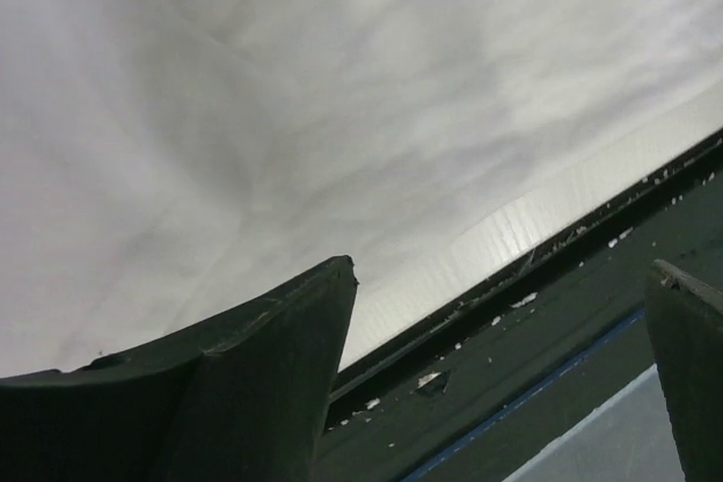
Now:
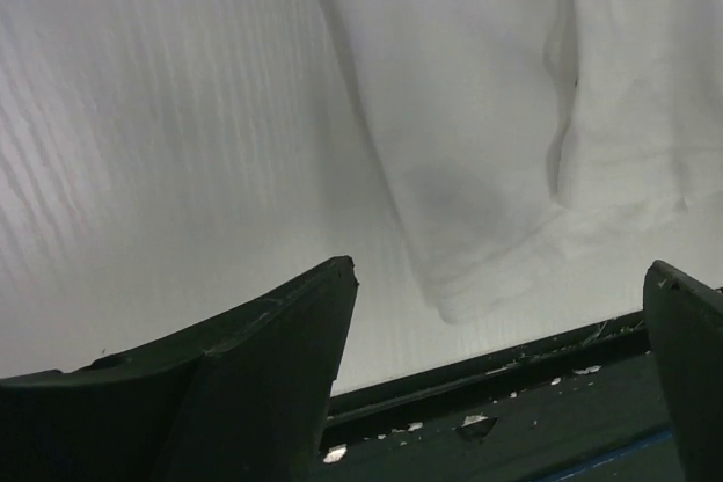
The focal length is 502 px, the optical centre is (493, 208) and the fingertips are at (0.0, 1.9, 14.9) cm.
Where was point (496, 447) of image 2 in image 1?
[461, 391]
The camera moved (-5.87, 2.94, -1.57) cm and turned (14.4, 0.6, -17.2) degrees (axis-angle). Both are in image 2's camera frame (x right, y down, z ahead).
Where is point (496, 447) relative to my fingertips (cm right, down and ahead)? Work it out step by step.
Same point in image 1: (461, 391)
Lens distortion: small
Without the rotation = (461, 391) rotated by (-14.4, -0.6, 17.2) degrees = (371, 528)
Disparity in x = 371 - 496 = -125 px
Pixels from centre = 371 - 493 = -122 px
Depth = (focal length * move right - pixels from centre * move ahead) / disparity = (502 * (-5.87) - (-122) * (-1.57)) / (-125) = (-2946.74 - 191.54) / (-125) = -3138.28 / (-125) = 25.1 cm
Right of the camera = (x - centre x) * depth / focal length = (496 - 493) * 25.1 / 502 = 0.2 cm
Down from the camera = (y - centre y) * depth / focal length = (447 - 208) * 25.1 / 502 = 12.0 cm
From the fingertips = (right, down, depth) - fingertips = (0.2, 12.0, 25.1) - (0.0, 1.9, 14.9) = (0.2, 10.1, 10.2) cm
Between the fingers? no
